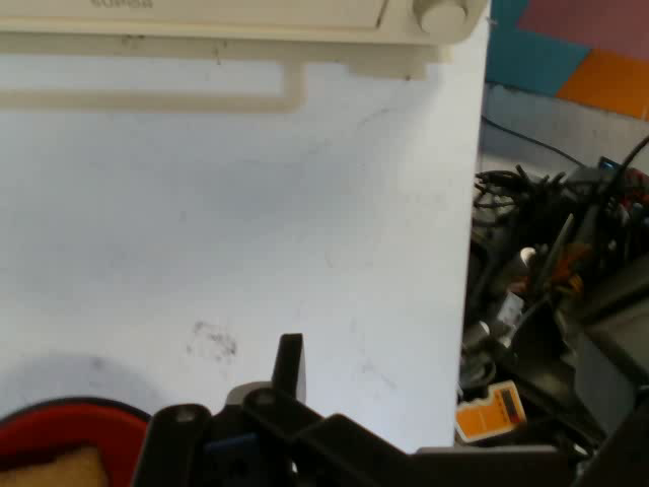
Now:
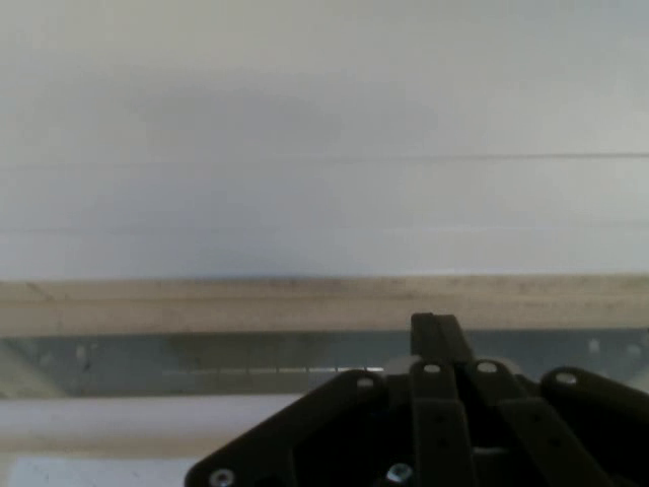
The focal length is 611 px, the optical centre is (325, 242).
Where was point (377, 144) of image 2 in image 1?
out of view
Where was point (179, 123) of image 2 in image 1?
out of view
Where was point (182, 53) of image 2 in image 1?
out of view
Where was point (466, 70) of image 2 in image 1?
out of view
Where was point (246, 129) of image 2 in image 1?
out of view
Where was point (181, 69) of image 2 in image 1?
out of view
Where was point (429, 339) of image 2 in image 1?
on the gripper
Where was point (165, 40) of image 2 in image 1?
out of view
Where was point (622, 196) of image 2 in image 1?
out of view
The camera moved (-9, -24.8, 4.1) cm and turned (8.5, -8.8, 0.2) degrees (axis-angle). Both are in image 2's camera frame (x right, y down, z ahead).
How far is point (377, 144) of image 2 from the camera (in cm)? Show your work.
Match in image 1: out of view, so can't triangulate
Estimated depth ≈ 25.6 cm
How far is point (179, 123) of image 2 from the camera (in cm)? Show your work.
Match in image 1: out of view, so can't triangulate
Estimated depth ≈ 25.4 cm
